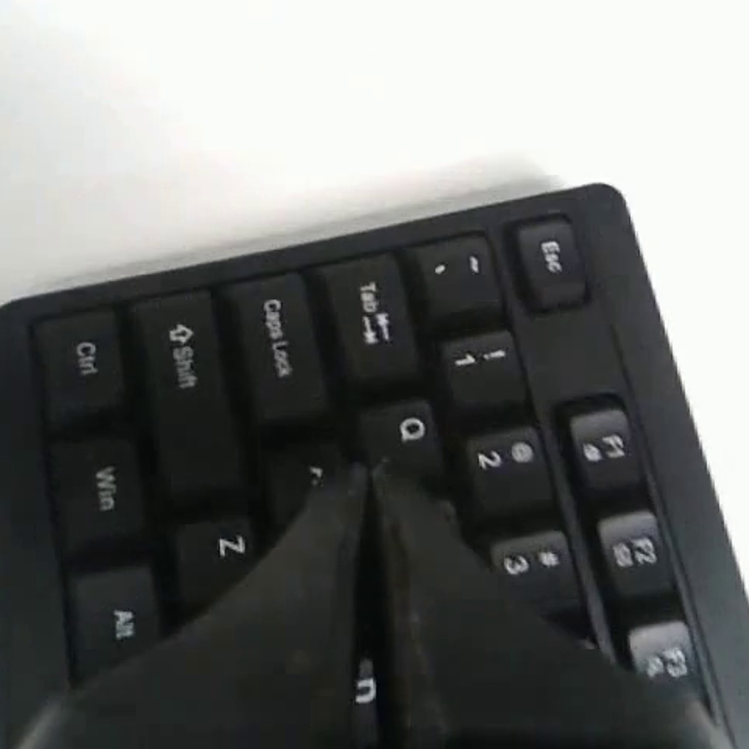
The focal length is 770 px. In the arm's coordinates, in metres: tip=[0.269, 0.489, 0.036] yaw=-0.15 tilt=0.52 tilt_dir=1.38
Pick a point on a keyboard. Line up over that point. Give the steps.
Keyboard: pixel (270, 358)
Going straight down, the gripper lands at: (356, 533)
Offset right in the image ≈ -0.019 m
Offset up in the image ≈ 0.036 m
Image right, in the arm's axes = (cos(yaw), sin(yaw)) = (cos(-0.15), sin(-0.15)) = (0.989, -0.149)
Image up, in the arm's axes = (-sin(yaw), cos(yaw)) = (0.149, 0.989)
Move = offset right * image right + offset up * image up = -0.019 * (0.989, -0.149) + 0.036 * (0.149, 0.989) = (-0.013, 0.038) m
Goal = tip + move = (0.269, 0.489) + (-0.013, 0.038) = (0.256, 0.527) m
Distance to move = sqrt((-0.013)^2 + 0.038^2) = 0.040 m
Lined up before the move (within 0.02 m)? 0.040 >= 0.02, so no
